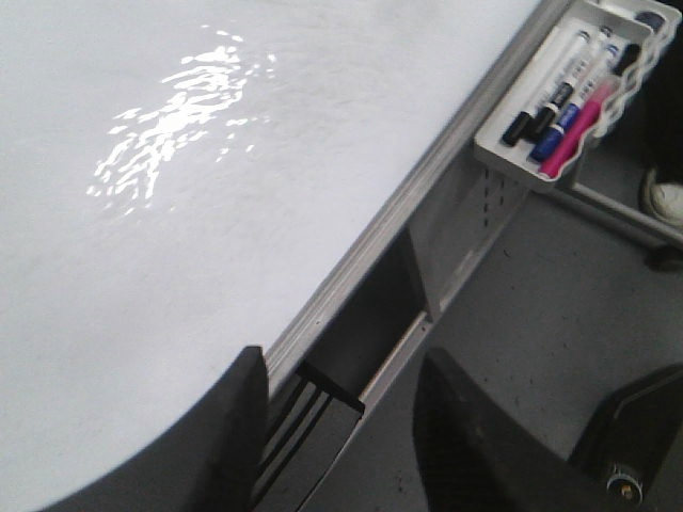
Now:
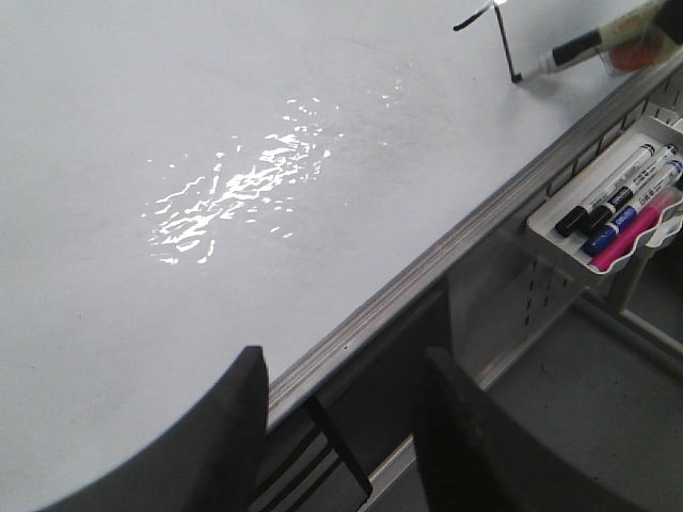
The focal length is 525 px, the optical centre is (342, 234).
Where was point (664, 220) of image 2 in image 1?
[606, 111]
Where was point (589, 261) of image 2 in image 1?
[538, 169]
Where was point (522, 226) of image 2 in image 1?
[470, 142]
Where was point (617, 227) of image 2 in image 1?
[562, 128]
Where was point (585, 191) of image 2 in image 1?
[527, 93]
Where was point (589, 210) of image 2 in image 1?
[533, 115]
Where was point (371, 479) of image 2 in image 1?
[363, 398]
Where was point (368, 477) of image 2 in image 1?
[360, 398]
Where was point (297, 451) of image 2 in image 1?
[290, 406]
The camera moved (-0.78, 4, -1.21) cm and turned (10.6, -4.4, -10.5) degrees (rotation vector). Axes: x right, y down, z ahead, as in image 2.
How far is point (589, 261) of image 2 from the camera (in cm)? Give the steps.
Same point in image 1: (538, 169)
Lens distortion: small
Corrected for the turn = (538, 169) rotated by (-10.6, 4.4, 10.5) degrees = (585, 307)
Disparity in y = 307 - 261 = 46 px
Pixels from centre = 307 - 234 = 73 px
Depth = (focal length * move down - pixels from centre * move ahead) / disparity = (525 * 4 - 73 * (-1.21)) / 46 = (2100 - (-88.33)) / 46 = 2188.33 / 46 = 47.6 cm
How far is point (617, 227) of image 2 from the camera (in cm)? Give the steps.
Same point in image 1: (562, 128)
Lens distortion: small
Corrected for the turn = (562, 128) rotated by (-10.6, 4.4, 10.5) degrees = (615, 270)
Disparity in y = 270 - 227 = 43 px
Pixels from centre = 270 - 234 = 36 px
Depth = (focal length * move down - pixels from centre * move ahead) / disparity = (525 * 4 - 36 * (-1.21)) / 43 = (2100 - (-43.56)) / 43 = 2143.56 / 43 = 49.9 cm
